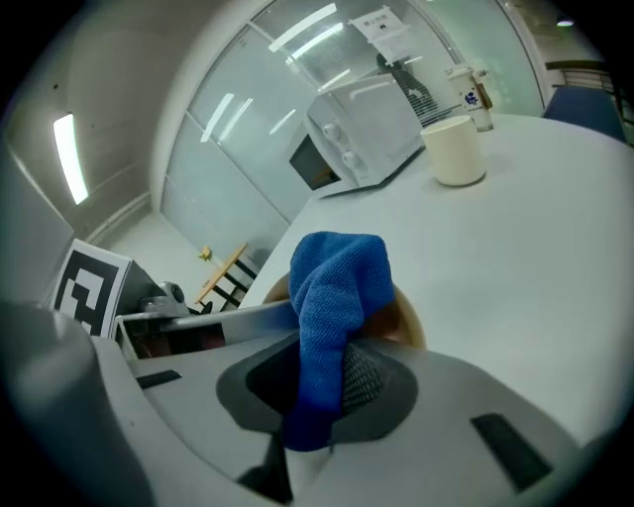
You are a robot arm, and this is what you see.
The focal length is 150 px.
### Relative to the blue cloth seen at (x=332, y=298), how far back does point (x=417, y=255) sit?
Close to 75 mm.

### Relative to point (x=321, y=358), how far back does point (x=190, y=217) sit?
Close to 1817 mm.

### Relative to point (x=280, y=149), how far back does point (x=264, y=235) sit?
Close to 720 mm.

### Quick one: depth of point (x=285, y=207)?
1521 mm or so.

